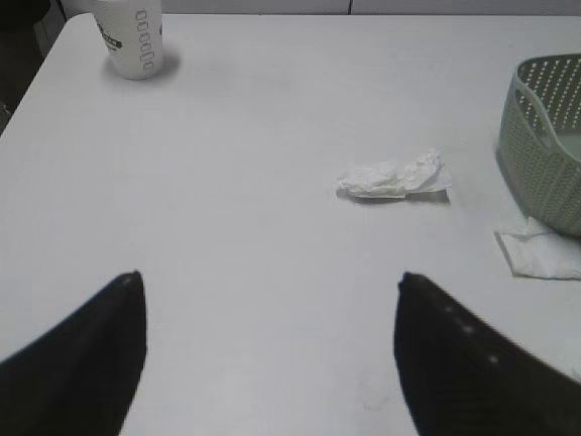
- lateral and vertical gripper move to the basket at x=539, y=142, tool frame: right by 23 centimeters, then down by 5 centimeters
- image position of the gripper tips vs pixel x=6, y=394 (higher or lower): higher
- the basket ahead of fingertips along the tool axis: 30 centimeters
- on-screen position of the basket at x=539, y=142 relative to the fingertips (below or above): above
